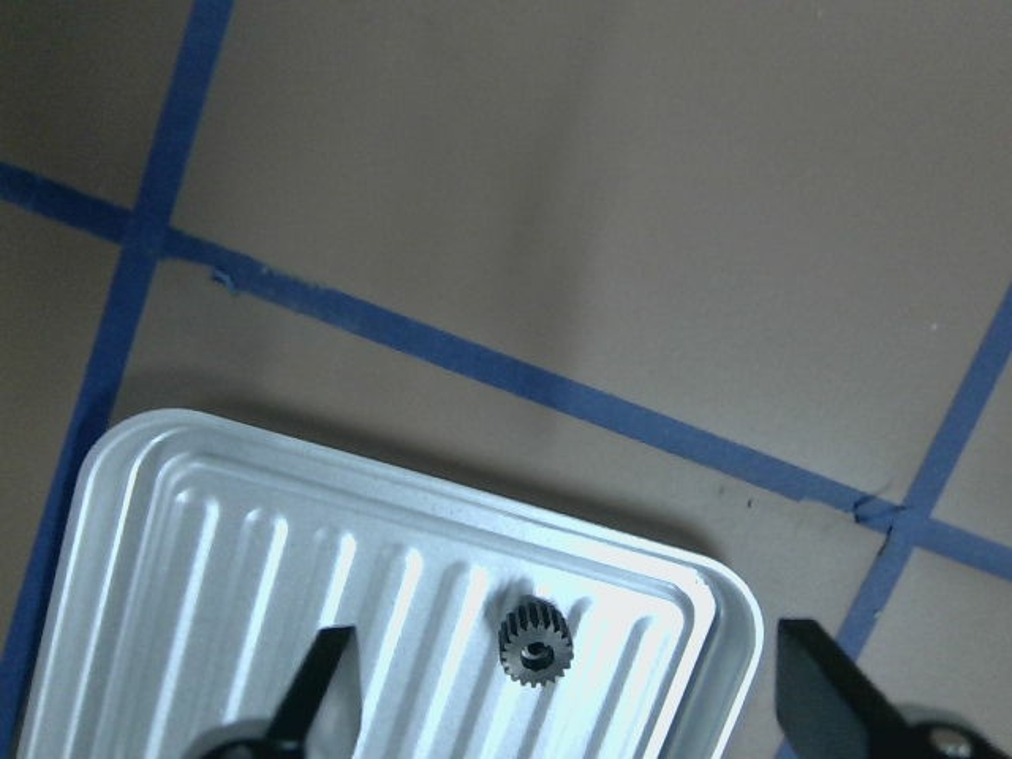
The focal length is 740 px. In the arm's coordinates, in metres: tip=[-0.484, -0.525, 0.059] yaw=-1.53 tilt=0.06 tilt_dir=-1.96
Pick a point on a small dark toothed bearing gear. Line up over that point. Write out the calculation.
Small dark toothed bearing gear: pixel (535, 644)
Where the gripper would land: (538, 544)
Gap right in the picture ≈ -0.002 m
Gap up in the picture ≈ -0.028 m
Picture right, in the arm's axes = (cos(yaw), sin(yaw)) = (cos(-1.53), sin(-1.53)) = (0.041, -0.999)
Picture up, in the arm's axes = (-sin(yaw), cos(yaw)) = (0.999, 0.041)
Move = gap right * picture right + gap up * picture up = -0.002 * (0.041, -0.999) + (-0.028) * (0.999, 0.041) = (-0.028, 0.001) m
New position = tip + move = (-0.484, -0.525) + (-0.028, 0.001) = (-0.512, -0.524) m
Distance to move = sqrt((-0.028)^2 + 0.001^2) = 0.028 m
Already lined up (within 0.02 m)? 0.028 >= 0.02, so no
